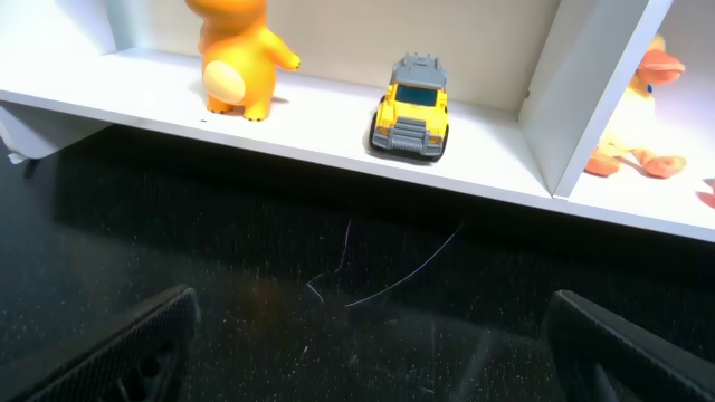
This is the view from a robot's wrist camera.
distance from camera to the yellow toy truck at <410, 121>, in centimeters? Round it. It's about 28 cm away.
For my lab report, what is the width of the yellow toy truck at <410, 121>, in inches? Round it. 2 in wide.
